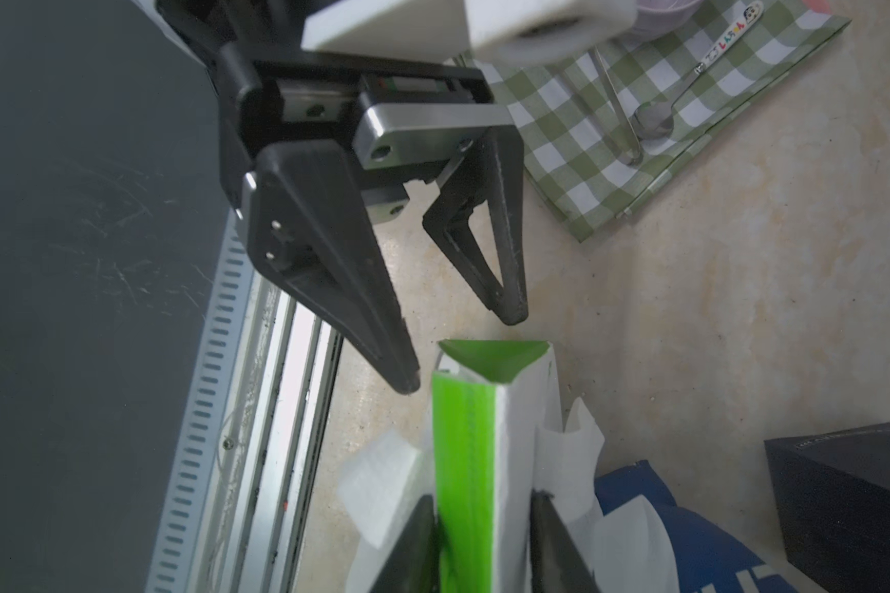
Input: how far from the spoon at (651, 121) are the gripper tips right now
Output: 0.343m.
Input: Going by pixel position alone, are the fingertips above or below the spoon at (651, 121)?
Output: Below.
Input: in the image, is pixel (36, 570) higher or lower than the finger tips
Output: Lower.
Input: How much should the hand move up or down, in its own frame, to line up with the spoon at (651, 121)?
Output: Up 0.087m.
